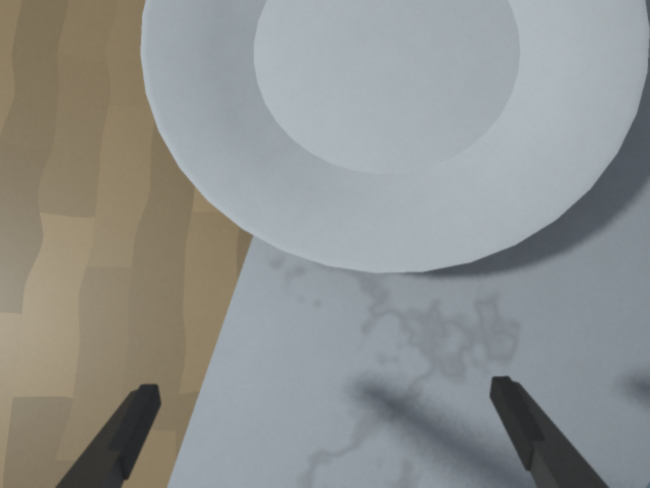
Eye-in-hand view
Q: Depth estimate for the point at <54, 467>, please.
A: 7.9 inches.
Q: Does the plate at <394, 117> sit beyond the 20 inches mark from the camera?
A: Nope.
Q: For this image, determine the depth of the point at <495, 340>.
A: 7.8 inches.
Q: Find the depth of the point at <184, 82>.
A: 8.1 inches.
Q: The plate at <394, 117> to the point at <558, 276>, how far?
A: 3.7 inches.
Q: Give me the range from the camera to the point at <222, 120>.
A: 8.2 inches.
